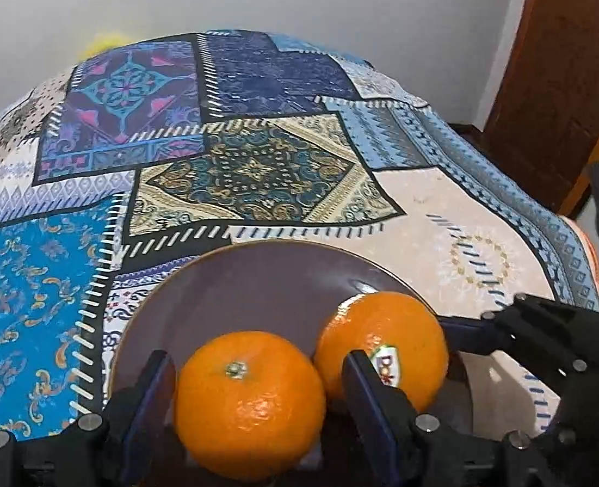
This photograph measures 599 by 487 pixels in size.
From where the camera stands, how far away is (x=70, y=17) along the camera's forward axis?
760 millimetres

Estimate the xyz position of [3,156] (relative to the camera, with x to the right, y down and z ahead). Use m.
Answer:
(-0.422, -0.141, 0.332)

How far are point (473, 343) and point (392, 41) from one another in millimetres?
1643

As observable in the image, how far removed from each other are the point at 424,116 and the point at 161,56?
0.390m

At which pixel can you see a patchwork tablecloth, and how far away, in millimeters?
(260, 176), 322 millimeters

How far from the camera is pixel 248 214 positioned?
0.879 ft

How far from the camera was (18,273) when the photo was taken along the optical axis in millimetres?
195

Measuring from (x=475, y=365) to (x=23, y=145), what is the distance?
0.490 metres

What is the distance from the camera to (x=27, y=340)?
0.148 m

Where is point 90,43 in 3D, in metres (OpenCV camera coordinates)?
(-0.718, -0.750, 0.870)

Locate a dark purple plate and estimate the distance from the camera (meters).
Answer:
[260, 274], 0.205 meters

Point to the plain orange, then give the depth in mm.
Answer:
[250,406], 109 mm

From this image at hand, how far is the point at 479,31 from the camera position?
1.449 meters

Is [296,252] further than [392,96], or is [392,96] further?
[392,96]

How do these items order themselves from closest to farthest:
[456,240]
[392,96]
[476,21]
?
[456,240]
[392,96]
[476,21]

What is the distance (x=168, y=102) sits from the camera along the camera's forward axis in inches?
14.30

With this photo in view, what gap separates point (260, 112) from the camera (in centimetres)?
38.5

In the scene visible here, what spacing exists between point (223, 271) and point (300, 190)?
0.140 meters

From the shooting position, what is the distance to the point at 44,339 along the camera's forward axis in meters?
0.151

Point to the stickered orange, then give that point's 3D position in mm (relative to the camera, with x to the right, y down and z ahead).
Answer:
(385,339), at (37, 40, 133)

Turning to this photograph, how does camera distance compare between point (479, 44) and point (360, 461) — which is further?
point (479, 44)
